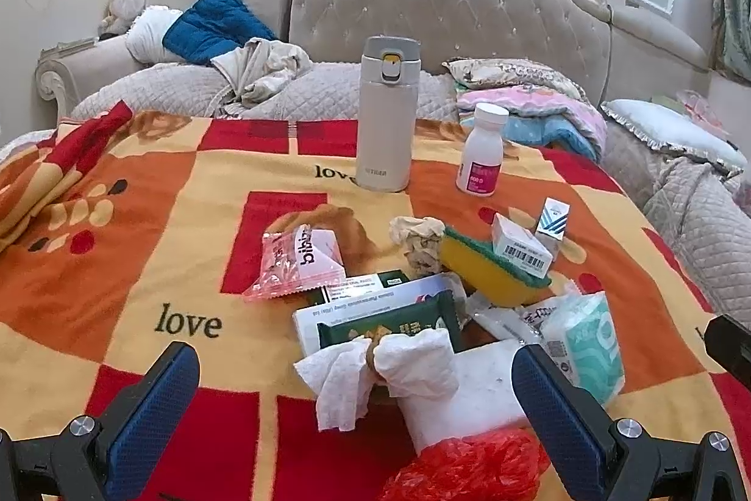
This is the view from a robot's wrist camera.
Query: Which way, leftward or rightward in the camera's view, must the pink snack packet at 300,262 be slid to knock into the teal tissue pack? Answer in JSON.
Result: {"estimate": "rightward"}
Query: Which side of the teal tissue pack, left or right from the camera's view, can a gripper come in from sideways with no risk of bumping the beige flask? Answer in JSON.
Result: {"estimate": "right"}
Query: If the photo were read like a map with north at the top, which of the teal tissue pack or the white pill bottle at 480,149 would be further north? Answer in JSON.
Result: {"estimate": "the white pill bottle"}
